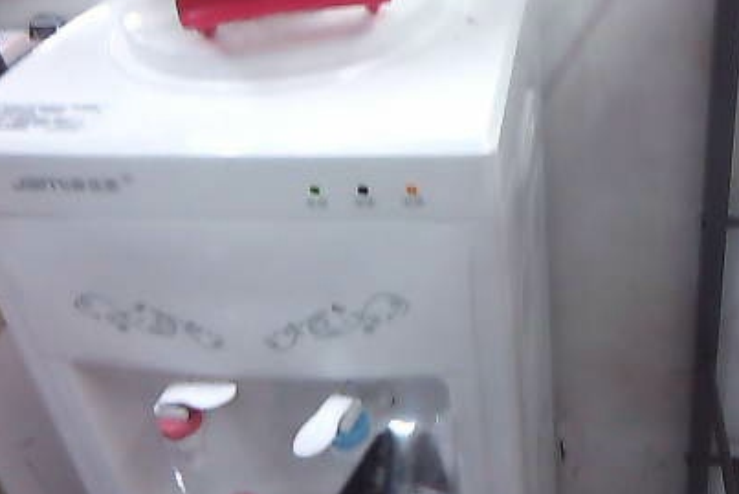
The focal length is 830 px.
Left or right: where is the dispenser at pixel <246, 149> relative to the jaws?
Left.
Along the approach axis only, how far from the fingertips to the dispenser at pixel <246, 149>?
Approximately 0.274 m.
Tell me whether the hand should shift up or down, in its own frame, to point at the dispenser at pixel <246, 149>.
Down.
